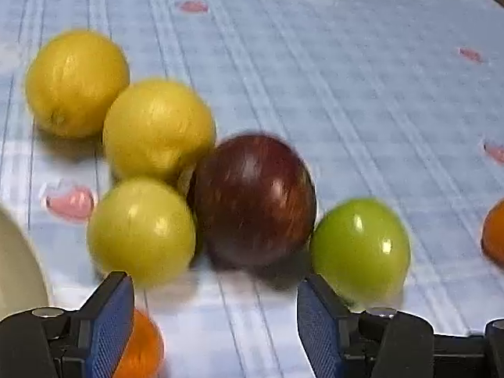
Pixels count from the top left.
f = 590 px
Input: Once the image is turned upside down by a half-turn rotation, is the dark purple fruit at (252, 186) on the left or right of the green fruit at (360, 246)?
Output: right
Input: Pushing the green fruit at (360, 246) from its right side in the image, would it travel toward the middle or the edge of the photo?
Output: the middle
